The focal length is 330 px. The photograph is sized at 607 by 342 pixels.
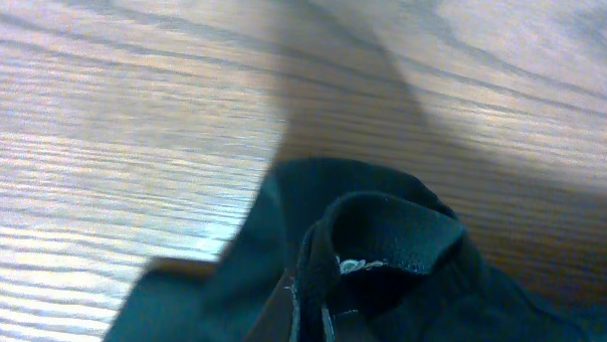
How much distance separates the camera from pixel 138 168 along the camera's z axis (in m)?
0.216

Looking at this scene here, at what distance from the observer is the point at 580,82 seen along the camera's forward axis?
0.678ft

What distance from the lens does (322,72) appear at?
209mm

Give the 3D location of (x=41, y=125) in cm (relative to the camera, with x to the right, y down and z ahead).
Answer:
(-17.1, -3.0, 21.4)

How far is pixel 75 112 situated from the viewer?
213mm

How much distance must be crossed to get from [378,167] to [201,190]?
0.117 metres

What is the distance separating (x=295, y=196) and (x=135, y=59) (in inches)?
5.33

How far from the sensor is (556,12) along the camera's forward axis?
0.666ft

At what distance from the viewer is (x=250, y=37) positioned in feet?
0.681

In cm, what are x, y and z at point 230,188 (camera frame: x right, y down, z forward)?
(-4.8, 1.1, 21.6)

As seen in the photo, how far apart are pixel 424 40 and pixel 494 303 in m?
0.178

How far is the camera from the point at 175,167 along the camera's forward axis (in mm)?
215

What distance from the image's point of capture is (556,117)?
20.9 centimetres

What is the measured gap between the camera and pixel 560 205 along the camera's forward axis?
0.701ft

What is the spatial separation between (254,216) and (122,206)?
0.290 ft

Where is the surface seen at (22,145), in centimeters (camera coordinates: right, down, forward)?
(-18.4, -1.7, 21.6)

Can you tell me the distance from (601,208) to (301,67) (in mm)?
222

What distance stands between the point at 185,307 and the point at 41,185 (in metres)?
0.124
